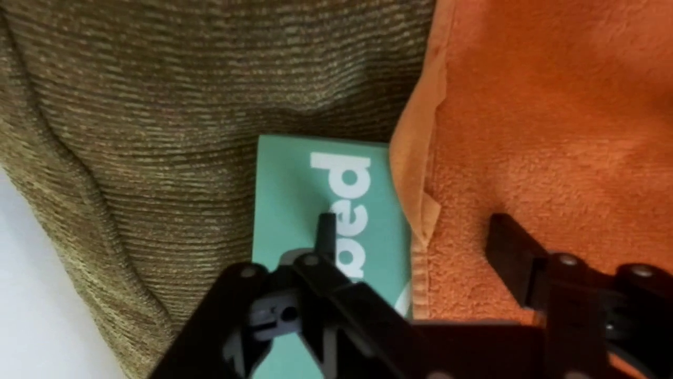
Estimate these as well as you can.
Tell me the distance from the camera to the towel at (x=552, y=136). Round it. Write numbers in words.
Answer:
Sixteen centimetres.
The book at (x=297, y=191) is how far from the camera? Round it. Write numbers in words.
Answer:
Sixteen centimetres.
Does the gap between the lens and the back cushion at (x=174, y=132) exceed 10 centimetres?
Answer:
Yes.
